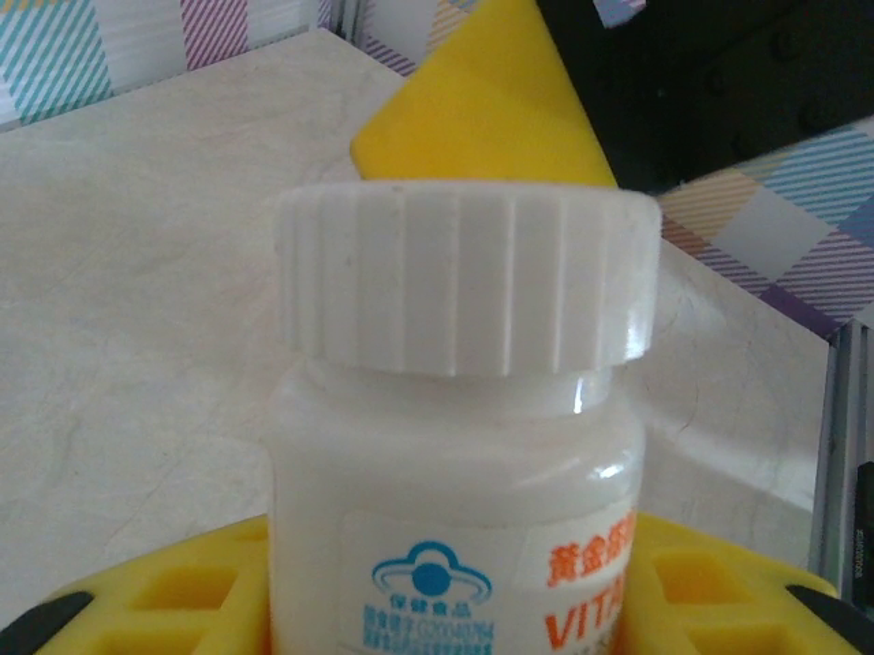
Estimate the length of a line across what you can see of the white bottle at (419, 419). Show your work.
Actual size ≈ 4.2 cm
Edges: (278, 415), (640, 427)
Size in pixels = √((640 - 278)² + (427 - 415)²) = 362 px
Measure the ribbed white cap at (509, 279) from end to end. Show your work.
Actual size ≈ 4.2 cm
Edges: (282, 275), (656, 282)
Size in pixels = √((656 - 282)² + (282 - 275)²) = 374 px
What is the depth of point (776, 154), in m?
0.560
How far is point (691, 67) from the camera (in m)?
0.120
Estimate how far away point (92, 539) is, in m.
0.281
